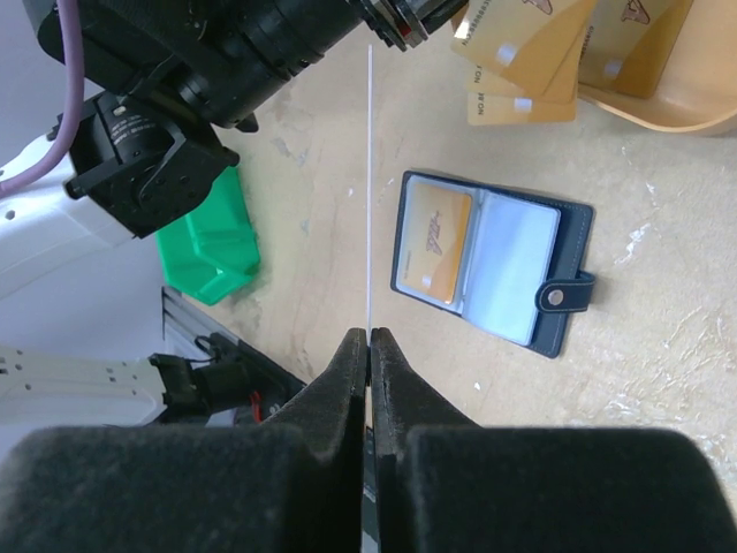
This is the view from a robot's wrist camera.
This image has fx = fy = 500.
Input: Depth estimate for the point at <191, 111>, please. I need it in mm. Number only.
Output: 279
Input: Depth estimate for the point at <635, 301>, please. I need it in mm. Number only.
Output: 294
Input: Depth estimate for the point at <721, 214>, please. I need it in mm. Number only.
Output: 256
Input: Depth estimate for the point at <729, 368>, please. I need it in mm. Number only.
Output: 261
